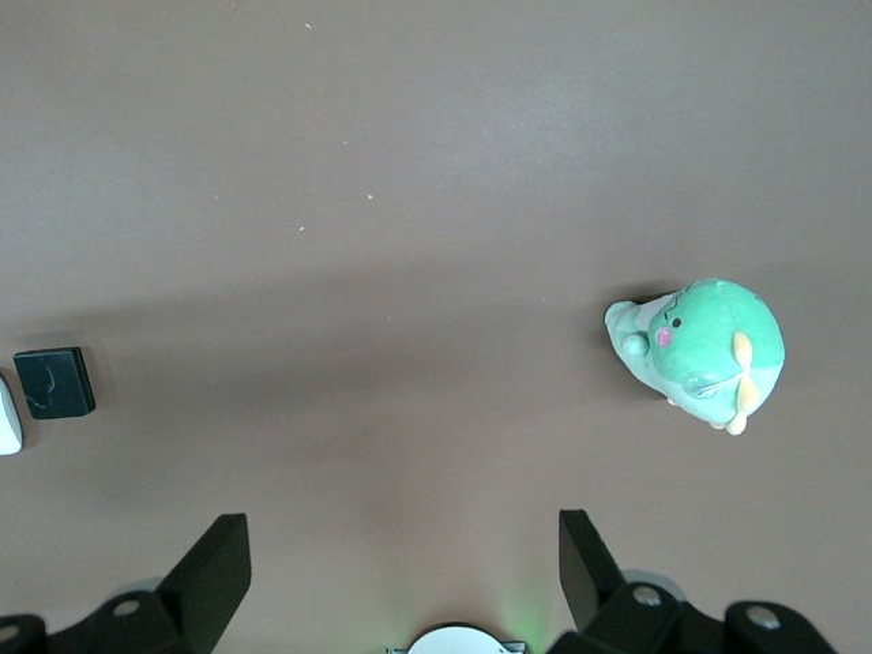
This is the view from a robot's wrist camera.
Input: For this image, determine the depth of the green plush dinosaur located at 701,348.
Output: 41.8 cm.
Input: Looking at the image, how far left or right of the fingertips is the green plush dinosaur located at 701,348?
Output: Right: 22.2 cm.
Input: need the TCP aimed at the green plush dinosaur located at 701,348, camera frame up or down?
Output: Up.
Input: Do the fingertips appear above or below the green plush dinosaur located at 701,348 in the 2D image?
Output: Below.
